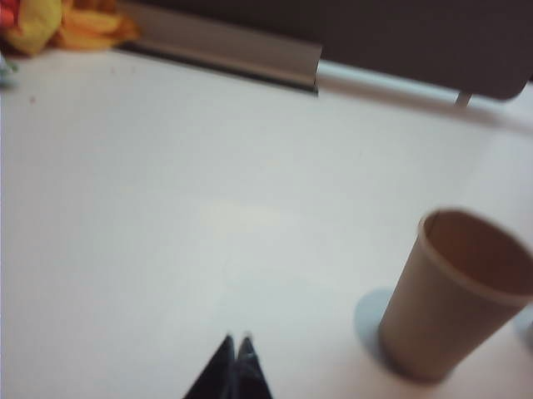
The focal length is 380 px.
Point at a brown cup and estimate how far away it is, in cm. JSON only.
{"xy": [453, 294], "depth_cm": 20.2}
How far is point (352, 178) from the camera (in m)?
0.445
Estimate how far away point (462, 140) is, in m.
0.619
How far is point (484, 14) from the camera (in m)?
0.673
